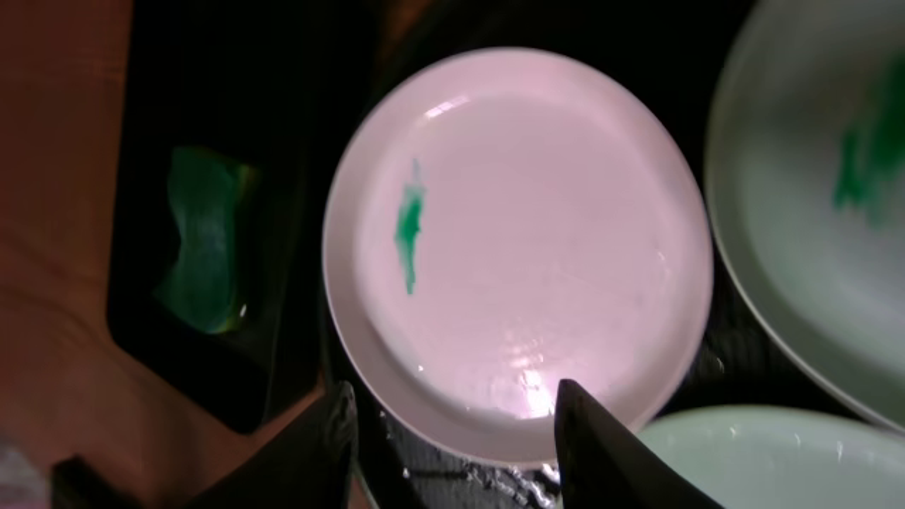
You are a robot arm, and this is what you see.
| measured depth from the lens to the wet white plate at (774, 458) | 0.163 metres. |
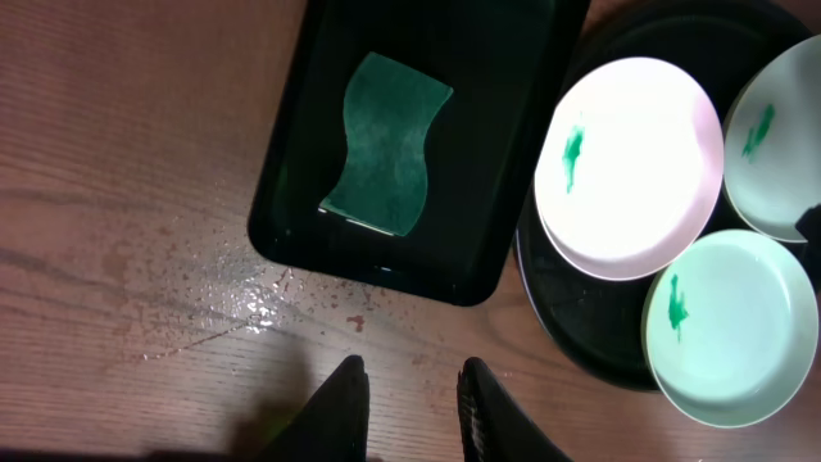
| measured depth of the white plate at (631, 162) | 0.363 metres. |
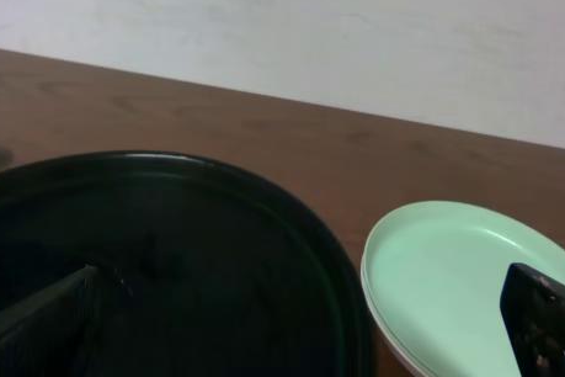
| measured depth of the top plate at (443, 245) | 0.341 metres. |
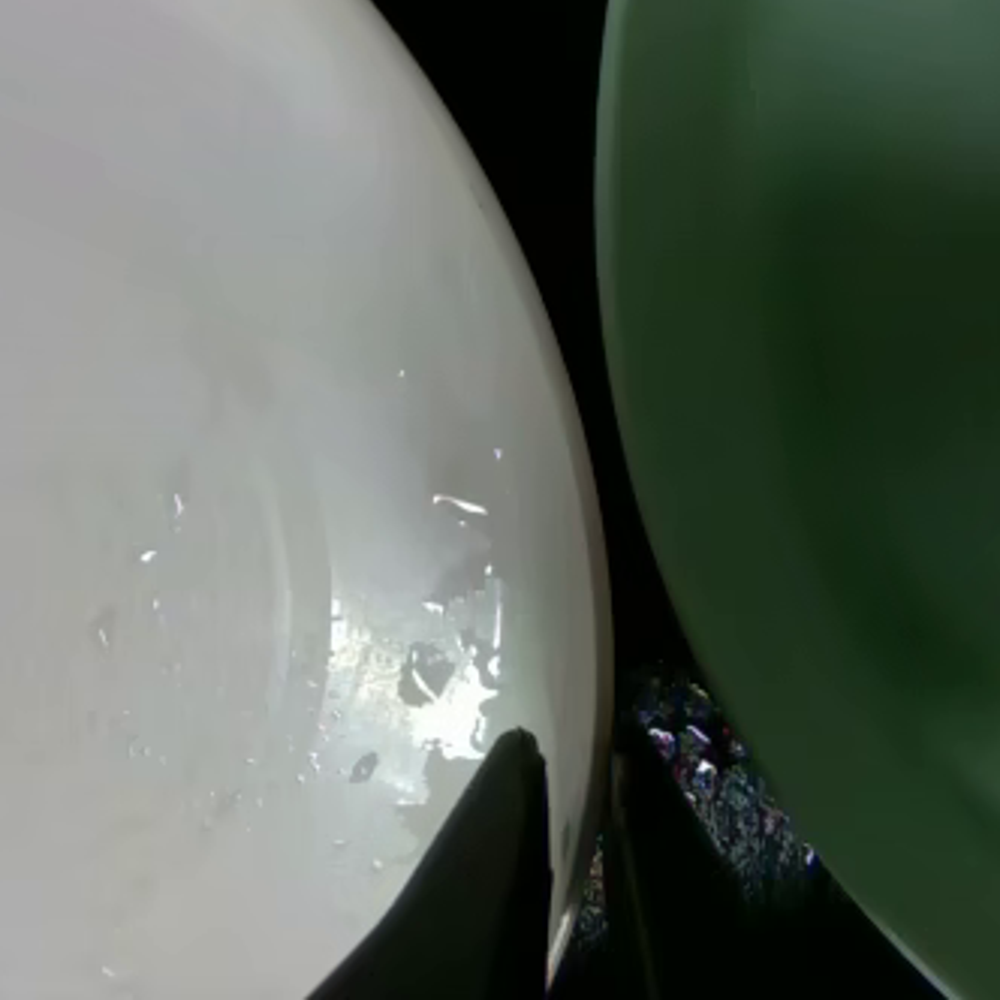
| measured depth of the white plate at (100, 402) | 0.108 metres. |
